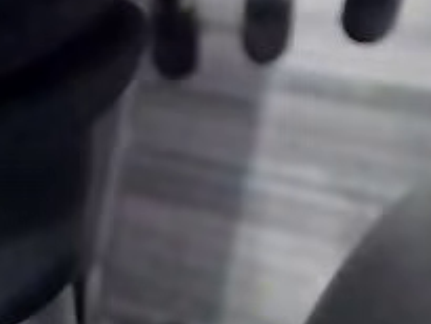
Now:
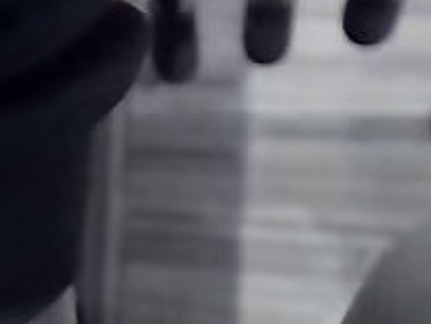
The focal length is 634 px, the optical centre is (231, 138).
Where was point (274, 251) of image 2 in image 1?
[275, 206]
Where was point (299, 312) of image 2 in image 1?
[294, 267]
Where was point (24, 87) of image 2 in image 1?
on the gripper
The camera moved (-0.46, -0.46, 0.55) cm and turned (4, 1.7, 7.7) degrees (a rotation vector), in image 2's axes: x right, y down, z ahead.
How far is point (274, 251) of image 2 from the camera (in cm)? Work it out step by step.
In image 1: (275, 206)
Lens distortion: small
With the camera's turn undone = (275, 206) rotated by (-4, -1.7, -7.7) degrees = (268, 246)
Shift in x = 268 - 274 = -6 px, too small to triangulate
Depth by eye ≈ 58.3 cm
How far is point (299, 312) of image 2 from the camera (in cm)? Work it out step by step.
In image 1: (294, 267)
Lens distortion: small
With the camera's turn undone = (294, 267) rotated by (-4, -1.7, -7.7) degrees = (296, 305)
Shift in y = 305 - 312 = -7 px, too small to triangulate
Depth by eye ≈ 57.3 cm
